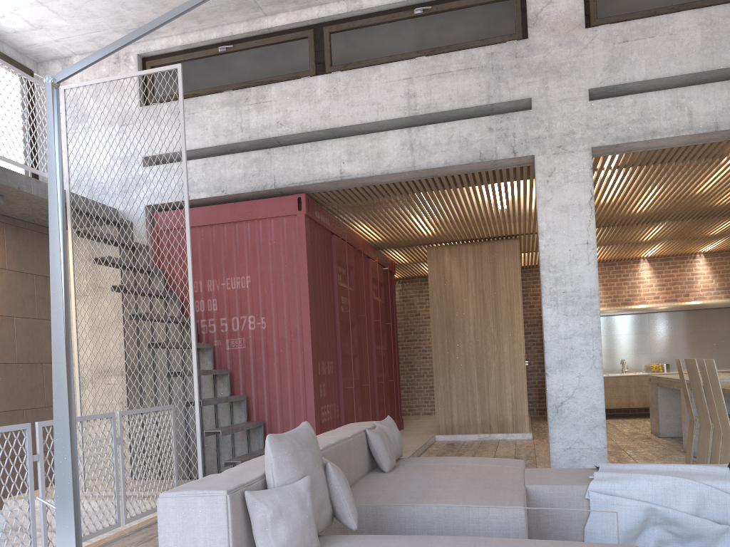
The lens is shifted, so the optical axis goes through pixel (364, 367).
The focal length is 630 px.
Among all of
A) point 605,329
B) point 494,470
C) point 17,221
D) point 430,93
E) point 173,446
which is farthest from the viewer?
point 605,329

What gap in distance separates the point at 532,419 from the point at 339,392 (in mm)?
6660

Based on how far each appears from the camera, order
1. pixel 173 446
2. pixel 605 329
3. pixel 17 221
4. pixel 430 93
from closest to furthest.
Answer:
pixel 173 446, pixel 430 93, pixel 17 221, pixel 605 329

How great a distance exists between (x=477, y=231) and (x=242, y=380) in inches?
180

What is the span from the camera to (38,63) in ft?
24.6

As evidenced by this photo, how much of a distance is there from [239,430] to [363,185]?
9.69ft

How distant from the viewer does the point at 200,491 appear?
8.41 ft

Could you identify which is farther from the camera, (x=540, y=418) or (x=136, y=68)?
(x=540, y=418)

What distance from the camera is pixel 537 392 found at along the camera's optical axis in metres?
13.7

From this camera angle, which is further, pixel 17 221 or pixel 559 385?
pixel 17 221

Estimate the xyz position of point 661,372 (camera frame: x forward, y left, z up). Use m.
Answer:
(12.29, -5.84, -0.10)

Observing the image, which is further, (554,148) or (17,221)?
(17,221)

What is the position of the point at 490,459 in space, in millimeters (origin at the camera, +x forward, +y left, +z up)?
(5037, -1014, -743)

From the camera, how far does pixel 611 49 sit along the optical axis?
591cm

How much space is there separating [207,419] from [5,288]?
8.28 ft

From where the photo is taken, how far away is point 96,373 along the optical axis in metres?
7.35

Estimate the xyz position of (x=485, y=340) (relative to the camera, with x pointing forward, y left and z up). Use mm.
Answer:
(10073, -1935, 432)

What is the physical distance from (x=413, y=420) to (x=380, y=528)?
31.2ft

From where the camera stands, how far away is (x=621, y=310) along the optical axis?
1269 cm

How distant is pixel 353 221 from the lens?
855 cm

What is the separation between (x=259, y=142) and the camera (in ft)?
22.6

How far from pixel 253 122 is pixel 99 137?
195 cm

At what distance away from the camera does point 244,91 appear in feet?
22.5
